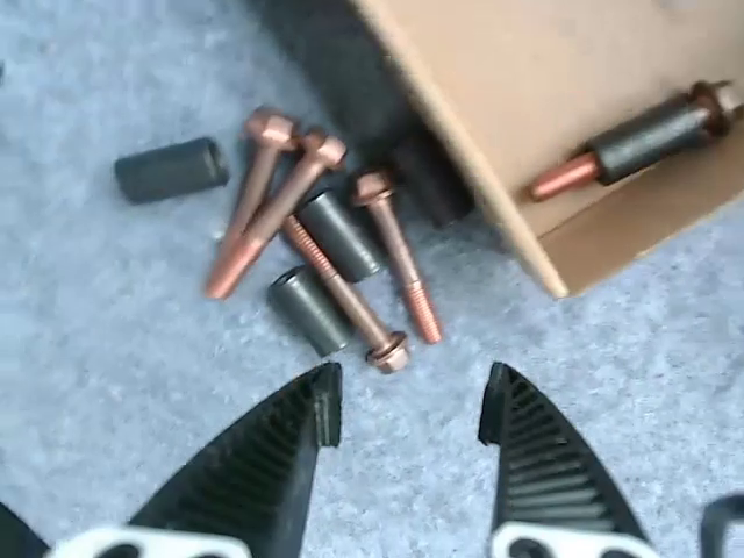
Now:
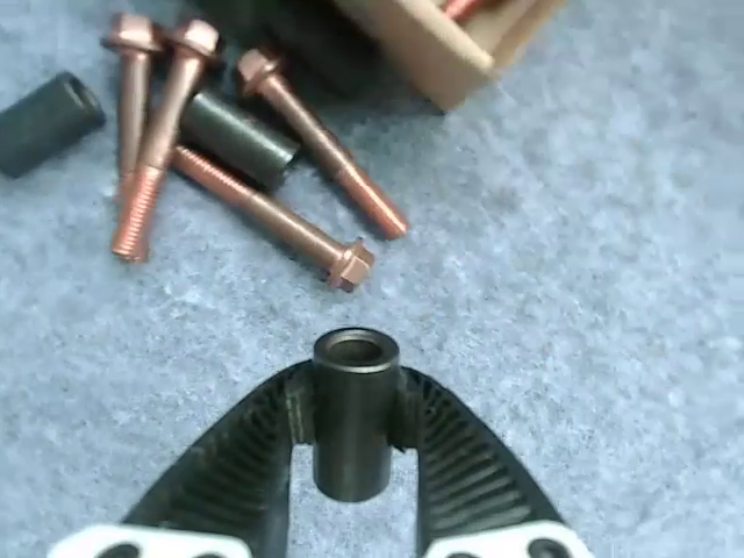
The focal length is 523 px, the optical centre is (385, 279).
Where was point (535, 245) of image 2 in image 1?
[544, 375]
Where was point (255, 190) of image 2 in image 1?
[338, 273]
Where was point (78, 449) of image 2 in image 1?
[134, 407]
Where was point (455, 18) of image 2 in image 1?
[551, 198]
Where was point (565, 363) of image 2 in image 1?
hidden
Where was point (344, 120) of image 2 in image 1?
[430, 234]
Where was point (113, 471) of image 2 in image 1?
[158, 431]
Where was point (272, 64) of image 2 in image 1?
[386, 191]
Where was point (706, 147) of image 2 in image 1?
[708, 344]
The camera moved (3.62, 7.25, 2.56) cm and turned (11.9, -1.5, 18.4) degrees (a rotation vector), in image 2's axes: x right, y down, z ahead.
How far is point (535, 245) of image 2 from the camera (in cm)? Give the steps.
Match in image 1: (544, 375)
Lens distortion: small
Corrected for the turn = (544, 375) rotated by (-11.9, 1.5, -18.4) degrees = (609, 430)
Disparity in y = 430 - 245 = 185 px
Pixels from centre = 430 - 279 = 151 px
Depth = (focal length * move down - pixels from centre * move ahead) / disparity = (523 * 7.25 - 151 * 2.56) / 185 = (3791.75 - 386.56) / 185 = 3405.19 / 185 = 18.4 cm
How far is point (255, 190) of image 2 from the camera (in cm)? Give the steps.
Match in image 1: (338, 273)
Lens distortion: small
Corrected for the turn = (338, 273) rotated by (-11.9, 1.5, -18.4) degrees = (369, 394)
Disparity in y = 394 - 190 = 204 px
Pixels from centre = 394 - 279 = 115 px
Depth = (focal length * move down - pixels from centre * move ahead) / disparity = (523 * 7.25 - 115 * 2.56) / 204 = (3791.75 - 294.4) / 204 = 3497.35 / 204 = 17.1 cm
